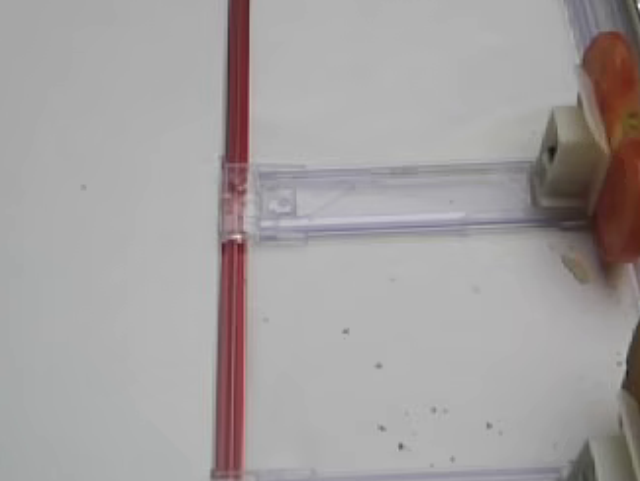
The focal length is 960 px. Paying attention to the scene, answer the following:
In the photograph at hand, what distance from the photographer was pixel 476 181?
1.352ft

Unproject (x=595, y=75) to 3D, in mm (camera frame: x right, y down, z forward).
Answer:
(107, -64, 376)

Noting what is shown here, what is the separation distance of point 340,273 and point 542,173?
0.302 ft

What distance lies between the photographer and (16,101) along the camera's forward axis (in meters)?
0.446

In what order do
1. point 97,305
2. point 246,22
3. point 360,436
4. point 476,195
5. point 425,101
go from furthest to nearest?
point 246,22, point 425,101, point 476,195, point 97,305, point 360,436

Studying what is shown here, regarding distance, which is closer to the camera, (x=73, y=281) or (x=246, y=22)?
(x=73, y=281)

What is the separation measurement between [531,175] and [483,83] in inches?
2.23

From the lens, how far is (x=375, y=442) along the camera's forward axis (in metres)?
0.346

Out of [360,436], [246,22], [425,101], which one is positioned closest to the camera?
[360,436]

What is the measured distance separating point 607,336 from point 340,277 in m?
0.106

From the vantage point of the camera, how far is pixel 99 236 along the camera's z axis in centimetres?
40.1

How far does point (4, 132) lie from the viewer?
17.12 inches

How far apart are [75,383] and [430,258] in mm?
148

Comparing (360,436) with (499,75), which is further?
(499,75)

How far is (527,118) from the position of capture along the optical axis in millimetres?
432

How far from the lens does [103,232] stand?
0.402 metres

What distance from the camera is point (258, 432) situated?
1.145ft

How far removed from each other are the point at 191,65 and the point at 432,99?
0.114 metres

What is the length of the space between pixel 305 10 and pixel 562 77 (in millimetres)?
128

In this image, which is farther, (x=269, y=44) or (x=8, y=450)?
(x=269, y=44)

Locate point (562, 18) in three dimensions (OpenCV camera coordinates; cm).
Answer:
(11.7, -10.7, 46.8)

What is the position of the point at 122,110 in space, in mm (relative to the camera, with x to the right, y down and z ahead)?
(-90, -59, 441)

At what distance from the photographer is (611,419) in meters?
0.349
